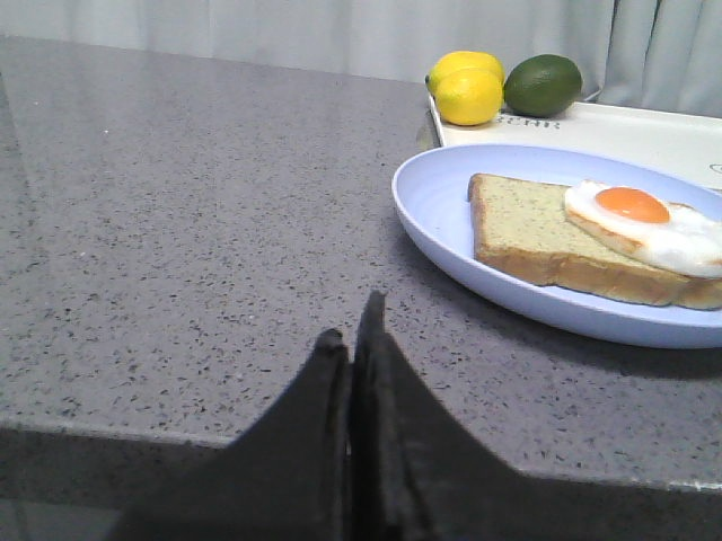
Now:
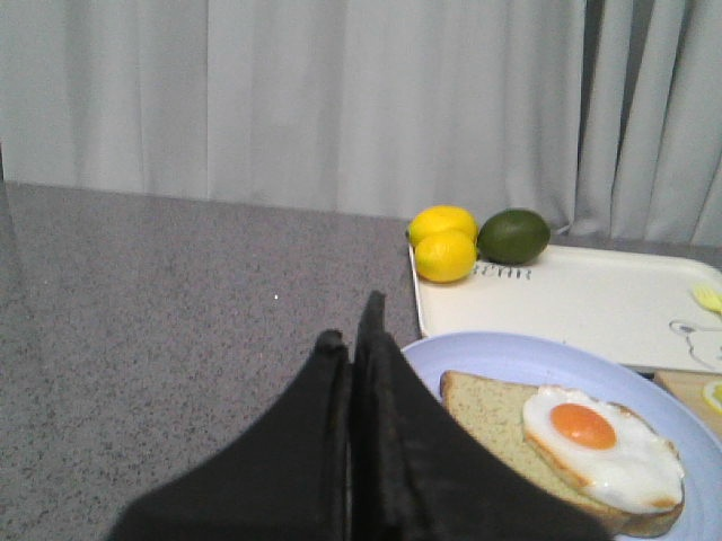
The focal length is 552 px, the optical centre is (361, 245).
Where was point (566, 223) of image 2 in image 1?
[596, 89]
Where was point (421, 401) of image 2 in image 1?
on the gripper
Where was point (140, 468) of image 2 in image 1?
[142, 239]
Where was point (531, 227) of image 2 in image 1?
[564, 72]
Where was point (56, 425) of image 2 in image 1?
[49, 205]
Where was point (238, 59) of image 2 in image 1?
out of view
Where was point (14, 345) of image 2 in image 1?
[2, 147]
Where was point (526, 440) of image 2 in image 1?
[568, 219]
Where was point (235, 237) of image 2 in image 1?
[240, 86]
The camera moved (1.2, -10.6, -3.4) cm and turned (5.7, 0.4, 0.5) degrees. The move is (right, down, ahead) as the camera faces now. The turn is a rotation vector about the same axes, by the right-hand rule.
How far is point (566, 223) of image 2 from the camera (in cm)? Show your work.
Same point in image 1: (596, 89)
Lens distortion: small
Corrected for the turn = (596, 89) rotated by (-5.7, -0.4, -0.5) degrees = (585, 145)
Parallax in y = 145 - 223 = -78 px
Pixels from centre = 145 - 245 = -100 px
Depth = (focal length * move down - pixels from centre * move ahead) / parallax = (552 * (-10.6) - (-100) * (-3.4)) / (-78) = (-5851.2 - 340) / (-78) = -6191.2 / (-78) = 79.4 cm
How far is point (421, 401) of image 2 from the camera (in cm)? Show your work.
Same point in image 1: it moves with the camera, so can't triangulate
Depth by eye ≈ 8.8 cm
